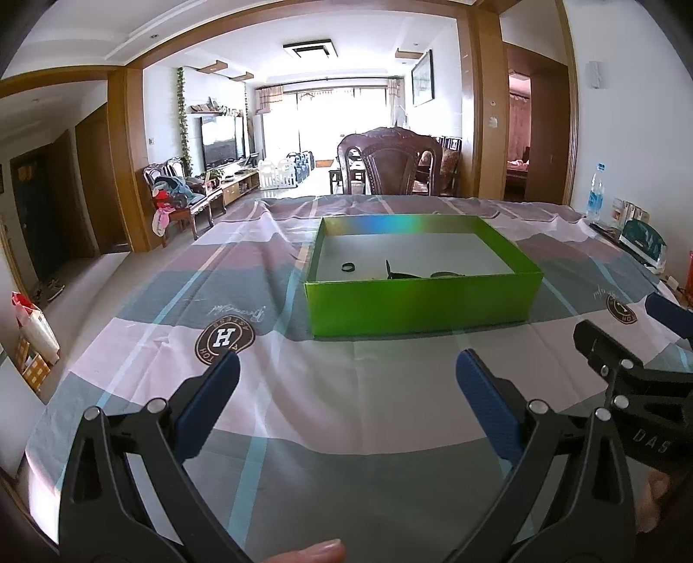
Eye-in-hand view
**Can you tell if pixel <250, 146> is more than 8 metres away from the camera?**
No.

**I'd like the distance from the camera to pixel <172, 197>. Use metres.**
2.382 metres.

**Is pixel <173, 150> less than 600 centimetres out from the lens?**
Yes.

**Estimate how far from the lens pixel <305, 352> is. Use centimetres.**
26.8 centimetres.

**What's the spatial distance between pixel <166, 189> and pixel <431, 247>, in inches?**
119.4 inches.

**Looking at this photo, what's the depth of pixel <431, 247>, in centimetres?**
44.0 centimetres.

